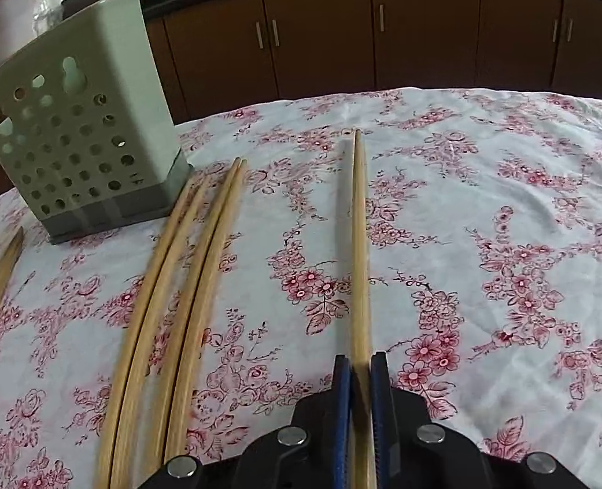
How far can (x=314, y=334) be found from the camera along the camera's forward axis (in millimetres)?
141

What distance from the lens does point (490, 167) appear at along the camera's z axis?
0.208 meters

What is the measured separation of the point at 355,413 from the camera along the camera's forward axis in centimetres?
11.1

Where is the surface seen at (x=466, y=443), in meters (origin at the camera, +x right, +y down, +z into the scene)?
(0.036, 0.045, 0.065)

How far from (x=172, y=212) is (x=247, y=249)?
0.065 meters

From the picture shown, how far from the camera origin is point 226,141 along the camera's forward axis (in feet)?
0.932

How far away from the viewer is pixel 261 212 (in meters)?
0.206

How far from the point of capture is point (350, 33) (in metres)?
1.135

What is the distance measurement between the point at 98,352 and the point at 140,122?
125 millimetres

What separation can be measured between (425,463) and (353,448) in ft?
0.145

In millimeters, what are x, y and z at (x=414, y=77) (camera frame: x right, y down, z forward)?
(418, -668, 1243)

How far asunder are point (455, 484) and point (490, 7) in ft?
4.904

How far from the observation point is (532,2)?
93.5cm

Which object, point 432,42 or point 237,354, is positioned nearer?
point 237,354

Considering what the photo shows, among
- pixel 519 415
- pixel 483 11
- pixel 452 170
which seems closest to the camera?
pixel 519 415

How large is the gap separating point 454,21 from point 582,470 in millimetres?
1426

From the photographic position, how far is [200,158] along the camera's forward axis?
0.888 ft

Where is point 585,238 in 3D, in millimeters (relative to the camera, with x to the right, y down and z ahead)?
(153, -7, 149)

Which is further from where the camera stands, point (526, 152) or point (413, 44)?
point (413, 44)

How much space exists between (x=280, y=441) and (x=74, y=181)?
21.5 centimetres

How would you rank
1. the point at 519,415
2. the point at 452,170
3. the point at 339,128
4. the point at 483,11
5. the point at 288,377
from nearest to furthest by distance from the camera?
the point at 519,415 < the point at 288,377 < the point at 452,170 < the point at 339,128 < the point at 483,11

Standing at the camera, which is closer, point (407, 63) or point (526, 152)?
point (526, 152)

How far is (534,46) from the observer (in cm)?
106.6
